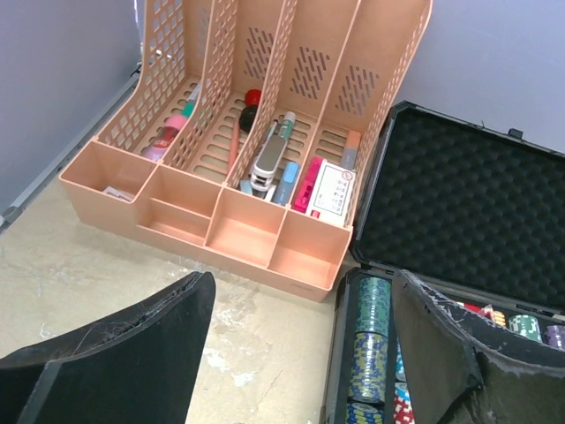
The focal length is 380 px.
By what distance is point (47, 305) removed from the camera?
0.44 m

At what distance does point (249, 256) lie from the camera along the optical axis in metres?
0.49

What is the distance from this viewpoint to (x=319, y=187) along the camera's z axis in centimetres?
53.4

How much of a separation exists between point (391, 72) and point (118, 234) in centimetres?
43.6

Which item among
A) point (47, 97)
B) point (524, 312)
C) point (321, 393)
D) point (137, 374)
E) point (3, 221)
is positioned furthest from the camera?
point (47, 97)

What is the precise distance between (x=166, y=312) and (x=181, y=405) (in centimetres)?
3.4

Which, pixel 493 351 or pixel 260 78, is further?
pixel 260 78

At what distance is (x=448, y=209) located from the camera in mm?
483

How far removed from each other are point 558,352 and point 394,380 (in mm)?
375

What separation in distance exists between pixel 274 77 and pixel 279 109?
125 mm

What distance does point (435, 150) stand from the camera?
0.47m

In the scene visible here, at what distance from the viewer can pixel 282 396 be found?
42.2 centimetres

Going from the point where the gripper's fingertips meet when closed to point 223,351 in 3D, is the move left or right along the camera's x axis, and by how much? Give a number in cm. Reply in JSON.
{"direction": "left", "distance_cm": 7.4}

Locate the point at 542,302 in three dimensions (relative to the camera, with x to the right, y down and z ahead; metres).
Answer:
(0.363, 0.127, 0.491)

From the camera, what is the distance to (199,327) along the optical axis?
0.438 ft

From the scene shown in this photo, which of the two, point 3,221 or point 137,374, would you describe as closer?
point 137,374

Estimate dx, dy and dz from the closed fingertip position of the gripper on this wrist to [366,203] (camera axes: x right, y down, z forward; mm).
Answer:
(99, -37, 320)

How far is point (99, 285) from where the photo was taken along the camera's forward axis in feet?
1.51

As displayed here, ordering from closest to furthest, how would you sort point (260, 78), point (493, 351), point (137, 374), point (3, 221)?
point (493, 351), point (137, 374), point (3, 221), point (260, 78)

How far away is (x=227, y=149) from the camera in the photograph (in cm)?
60.2

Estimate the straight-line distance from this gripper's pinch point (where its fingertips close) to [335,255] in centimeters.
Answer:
35.0

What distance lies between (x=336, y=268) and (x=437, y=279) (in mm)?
139

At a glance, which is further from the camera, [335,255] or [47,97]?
[47,97]

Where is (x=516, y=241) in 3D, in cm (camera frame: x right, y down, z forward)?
(32.2, 4.1, 48.8)

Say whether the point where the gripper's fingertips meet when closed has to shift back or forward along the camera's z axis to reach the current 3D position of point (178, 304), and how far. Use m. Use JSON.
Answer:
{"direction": "back", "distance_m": 0.033}

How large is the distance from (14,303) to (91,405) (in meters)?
0.45

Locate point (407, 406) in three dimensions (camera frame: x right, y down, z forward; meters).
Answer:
(0.130, 0.202, 0.379)
